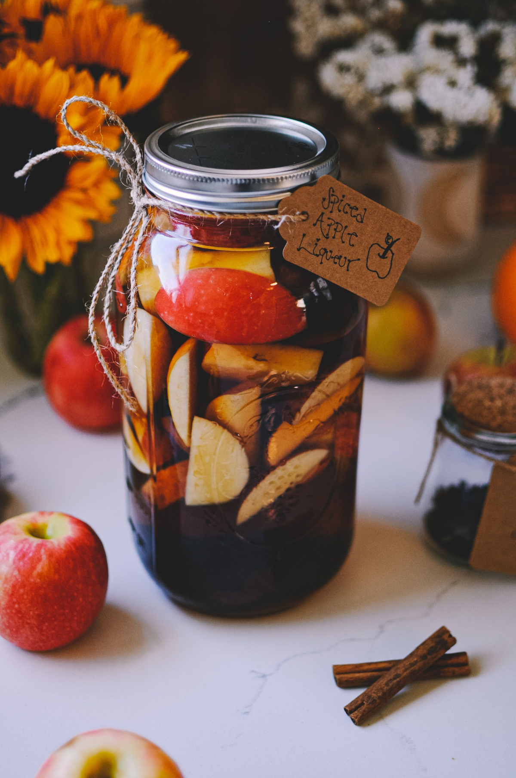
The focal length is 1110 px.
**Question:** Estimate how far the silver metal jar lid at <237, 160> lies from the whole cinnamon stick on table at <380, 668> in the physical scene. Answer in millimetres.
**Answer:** Around 253mm, point to point.

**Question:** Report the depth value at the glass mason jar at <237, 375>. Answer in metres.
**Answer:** Around 0.512m.

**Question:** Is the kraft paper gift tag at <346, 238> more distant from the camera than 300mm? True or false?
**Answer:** True

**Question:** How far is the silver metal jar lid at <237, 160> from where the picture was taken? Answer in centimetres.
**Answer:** Roughly 50.1cm.

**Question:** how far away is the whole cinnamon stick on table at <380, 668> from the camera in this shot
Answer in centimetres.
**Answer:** Close to 54.2cm.

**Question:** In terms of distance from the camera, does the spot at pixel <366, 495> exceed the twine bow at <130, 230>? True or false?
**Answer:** True

